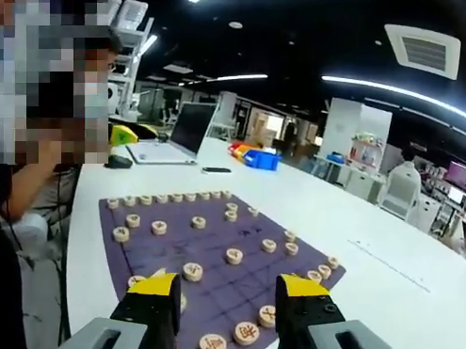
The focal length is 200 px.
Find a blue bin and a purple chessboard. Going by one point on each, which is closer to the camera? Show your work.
Blue bin: at (257, 159), depth ≈ 98.6 cm
Purple chessboard: at (228, 297), depth ≈ 22.7 cm
Depths: 22.7 < 98.6
Closer: purple chessboard
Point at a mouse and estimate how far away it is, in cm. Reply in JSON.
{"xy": [115, 161], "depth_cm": 57.8}
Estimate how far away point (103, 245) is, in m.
0.256
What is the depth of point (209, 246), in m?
0.325
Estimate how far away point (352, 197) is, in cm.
89.3
